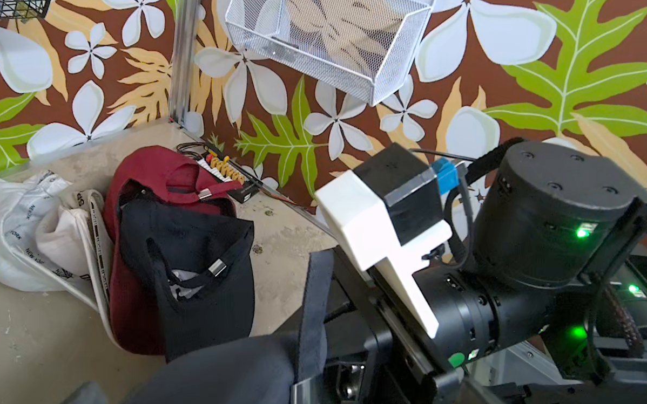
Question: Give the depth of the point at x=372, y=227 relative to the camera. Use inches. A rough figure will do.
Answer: Approximately 6 inches.

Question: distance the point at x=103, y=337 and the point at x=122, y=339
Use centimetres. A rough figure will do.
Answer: Approximately 7 centimetres.

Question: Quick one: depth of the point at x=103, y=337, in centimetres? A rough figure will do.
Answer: Its depth is about 42 centimetres.

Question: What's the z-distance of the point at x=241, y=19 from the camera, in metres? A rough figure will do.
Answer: 0.58 metres from the camera.

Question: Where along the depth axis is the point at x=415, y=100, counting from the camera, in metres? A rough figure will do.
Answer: 0.61 metres, roughly.

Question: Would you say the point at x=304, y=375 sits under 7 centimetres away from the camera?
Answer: no

